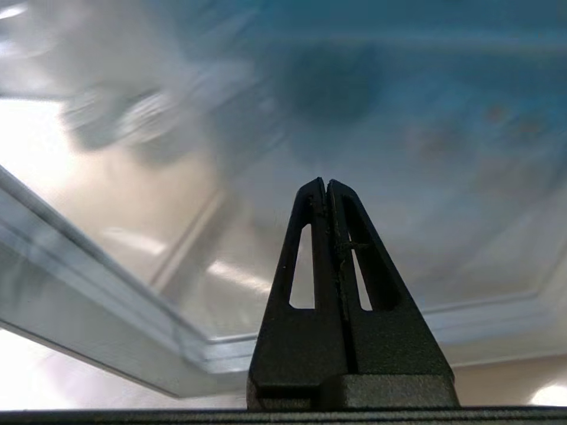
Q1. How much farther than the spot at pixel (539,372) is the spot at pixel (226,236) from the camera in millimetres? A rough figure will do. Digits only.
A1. 173

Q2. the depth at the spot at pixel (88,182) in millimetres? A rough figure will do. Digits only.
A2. 647

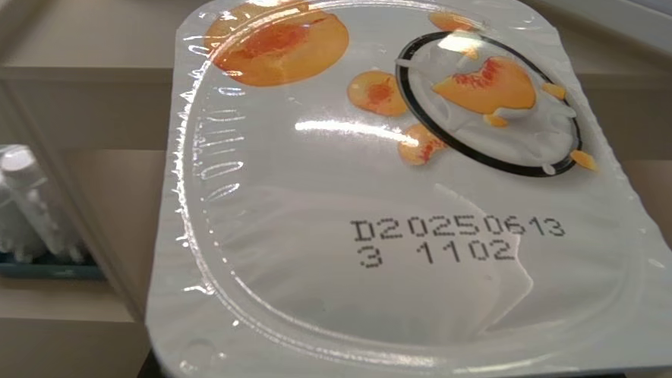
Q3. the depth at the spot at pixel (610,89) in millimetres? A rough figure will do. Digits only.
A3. 397

